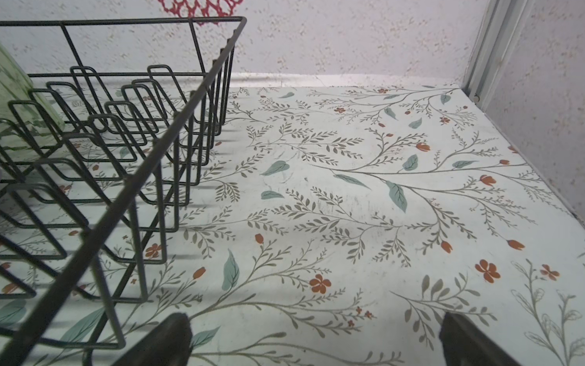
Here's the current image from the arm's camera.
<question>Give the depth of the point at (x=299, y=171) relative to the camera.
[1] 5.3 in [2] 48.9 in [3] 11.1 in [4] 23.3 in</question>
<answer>3</answer>
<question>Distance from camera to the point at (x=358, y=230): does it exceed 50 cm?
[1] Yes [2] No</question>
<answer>2</answer>
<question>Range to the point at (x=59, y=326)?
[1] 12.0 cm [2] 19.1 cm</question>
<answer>2</answer>
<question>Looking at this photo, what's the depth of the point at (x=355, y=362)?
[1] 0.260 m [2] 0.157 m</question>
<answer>2</answer>
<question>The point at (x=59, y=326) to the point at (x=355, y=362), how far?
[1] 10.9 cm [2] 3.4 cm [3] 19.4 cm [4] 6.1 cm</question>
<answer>3</answer>
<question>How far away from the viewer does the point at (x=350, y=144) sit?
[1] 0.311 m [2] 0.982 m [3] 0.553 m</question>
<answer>1</answer>
